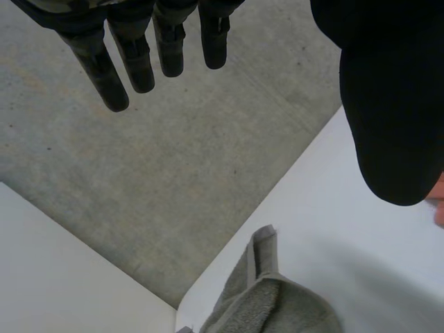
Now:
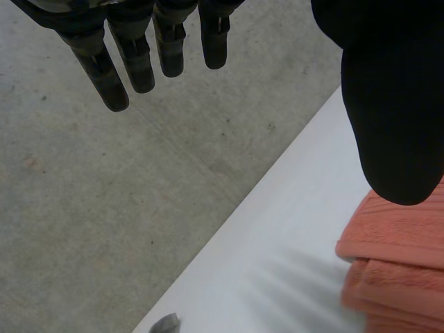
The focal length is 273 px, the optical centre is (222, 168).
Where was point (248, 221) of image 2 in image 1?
[333, 145]
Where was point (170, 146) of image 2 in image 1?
[247, 78]
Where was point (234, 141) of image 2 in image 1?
[310, 70]
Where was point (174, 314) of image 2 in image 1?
[270, 225]
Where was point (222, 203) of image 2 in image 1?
[299, 134]
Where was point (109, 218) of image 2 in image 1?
[196, 150]
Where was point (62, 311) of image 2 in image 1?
[164, 230]
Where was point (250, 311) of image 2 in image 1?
[356, 211]
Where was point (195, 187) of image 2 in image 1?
[273, 119]
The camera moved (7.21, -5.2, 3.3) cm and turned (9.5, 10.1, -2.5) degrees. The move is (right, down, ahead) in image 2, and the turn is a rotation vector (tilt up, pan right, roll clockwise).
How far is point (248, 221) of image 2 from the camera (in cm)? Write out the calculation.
Same point in image 1: (333, 145)
Lens distortion: small
Corrected for the turn = (333, 145) rotated by (-9.5, -10.1, 2.5) degrees = (280, 194)
Disparity in x = 280 - 248 = 32 px
Pixels from centre = 280 - 222 = 58 px
Depth = (focal length * move right - pixels from centre * move ahead) / disparity = (273 * 7.21 - 58 * 3.3) / 32 = (1968.33 - 191.4) / 32 = 1776.93 / 32 = 55.5 cm
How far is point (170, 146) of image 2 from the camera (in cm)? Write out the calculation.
Same point in image 1: (247, 78)
Lens distortion: small
Corrected for the turn = (247, 78) rotated by (-9.5, -10.1, 2.5) degrees = (201, 126)
Disparity in x = 201 - 170 = 31 px
Pixels from centre = 201 - 222 = -21 px
Depth = (focal length * move right - pixels from centre * move ahead) / disparity = (273 * 7.21 - (-21) * 3.3) / 31 = (1968.33 - (-69.3)) / 31 = 2037.63 / 31 = 65.7 cm
